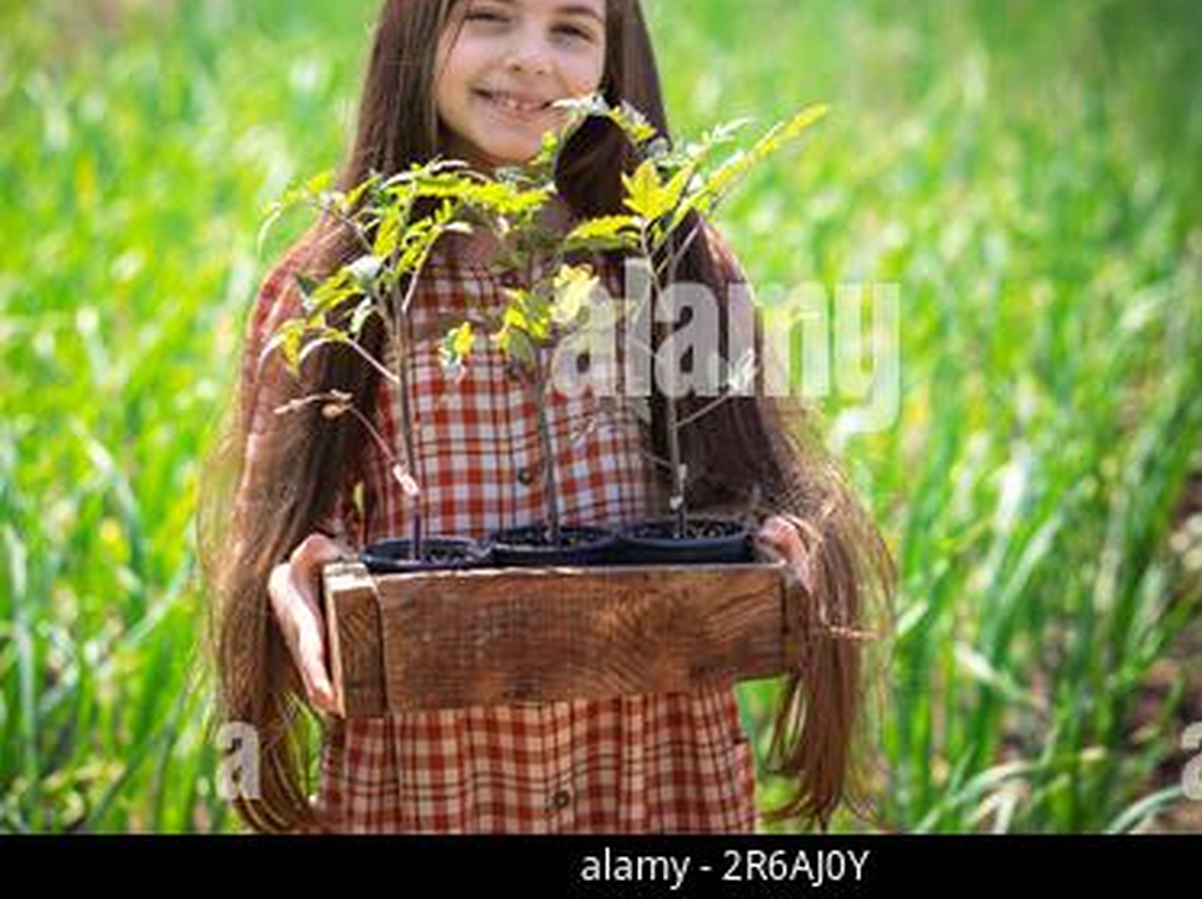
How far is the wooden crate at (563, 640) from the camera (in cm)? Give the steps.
Edge pixels: (327, 640), (805, 640)
Physical span ~ 30.4 cm
Span in pixels = 805 - 327 = 478 px
Focal length ~ 5050 px
Distance = focal length * physical span / span in pixels = 5050 * 30.4 / 478 = 321.2 cm
